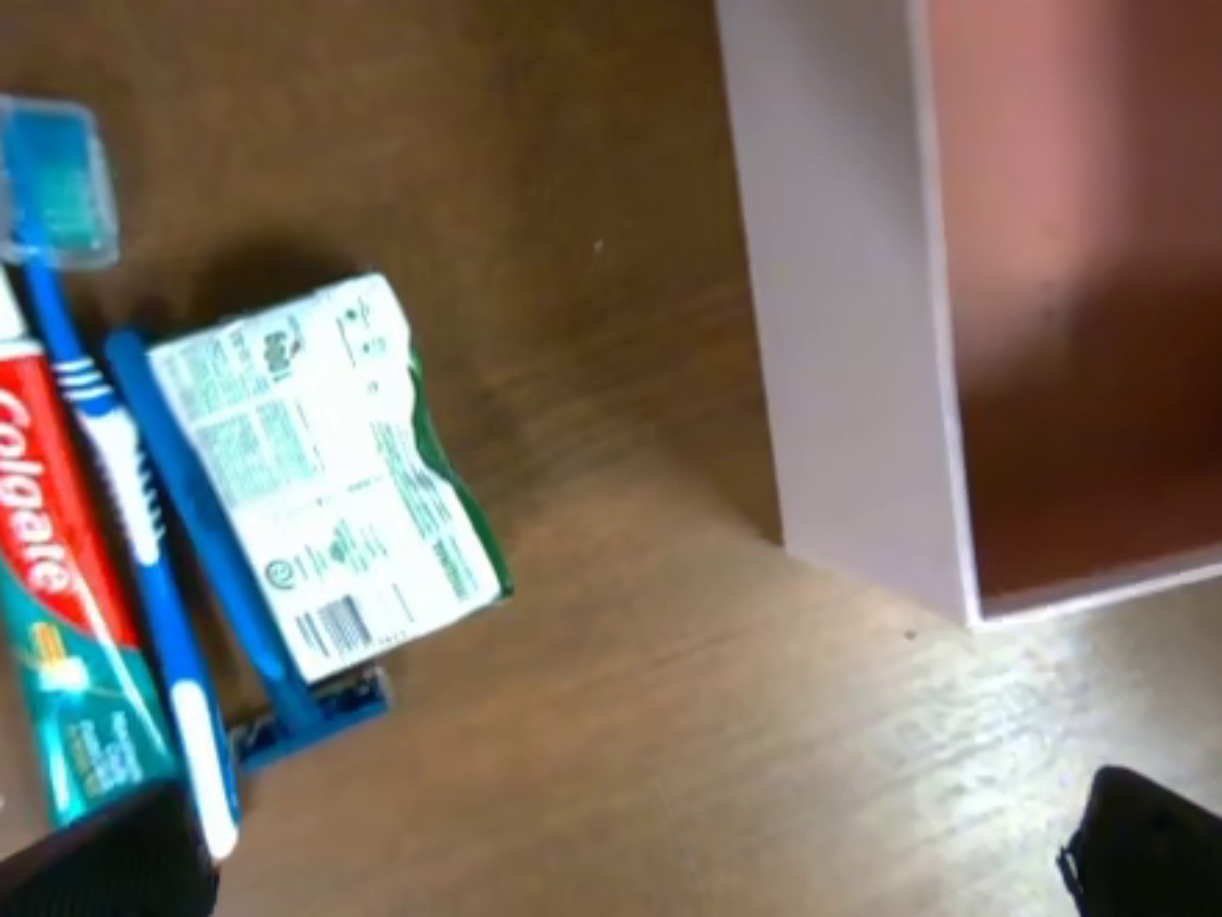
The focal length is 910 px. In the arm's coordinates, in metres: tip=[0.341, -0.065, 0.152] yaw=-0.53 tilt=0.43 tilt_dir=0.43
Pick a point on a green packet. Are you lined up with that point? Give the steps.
Green packet: at (329, 473)
Where the gripper would land: (506, 581)
Gap right in the image ≈ -0.041 m
Gap up in the image ≈ 0.027 m
Image right, in the arm's axes = (cos(yaw), sin(yaw)) = (cos(-0.53), sin(-0.53)) = (0.863, -0.506)
Image up, in the arm's axes = (-sin(yaw), cos(yaw)) = (0.506, 0.863)
Move = gap right × image right + gap up × image up = -0.041 × (0.863, -0.506) + 0.027 × (0.506, 0.863) = (-0.022, 0.044) m
New position = tip + move = (0.341, -0.065) + (-0.022, 0.044) = (0.319, -0.021) m
Distance to move = √((-0.022)² + 0.044²) = 0.049 m
Lined up (within 0.02 m)? 0.049 ≥ 0.02, so no
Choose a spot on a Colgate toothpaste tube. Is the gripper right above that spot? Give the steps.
Colgate toothpaste tube: at (37, 571)
Where the gripper would land: (506, 581)
Gap right in the image ≈ -0.106 m
Gap up in the image ≈ 0.005 m
Image right, in the arm's axes = (cos(yaw), sin(yaw)) = (cos(-0.53), sin(-0.53)) = (0.863, -0.506)
Image up, in the arm's axes = (-sin(yaw), cos(yaw)) = (0.506, 0.863)
Move = gap right × image right + gap up × image up = -0.106 × (0.863, -0.506) + 0.005 × (0.506, 0.863) = (-0.089, 0.058) m
New position = tip + move = (0.341, -0.065) + (-0.089, 0.058) = (0.252, -0.007) m
Distance to move = √((-0.089)² + 0.058²) = 0.106 m
Lined up (within 0.02 m)? 0.106 ≥ 0.02, so no
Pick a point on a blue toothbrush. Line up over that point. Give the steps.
Blue toothbrush: at (129, 529)
Where the gripper would land: (506, 581)
Gap right in the image ≈ -0.089 m
Gap up in the image ≈ 0.013 m
Image right, in the arm's axes = (cos(yaw), sin(yaw)) = (cos(-0.53), sin(-0.53)) = (0.863, -0.506)
Image up, in the arm's axes = (-sin(yaw), cos(yaw)) = (0.506, 0.863)
Move = gap right × image right + gap up × image up = -0.089 × (0.863, -0.506) + 0.013 × (0.506, 0.863) = (-0.070, 0.056) m
New position = tip + move = (0.341, -0.065) + (-0.070, 0.056) = (0.271, -0.009) m
Distance to move = √((-0.070)² + 0.056²) = 0.090 m
Lined up before the move (within 0.02 m)? 0.090 ≥ 0.02, so no
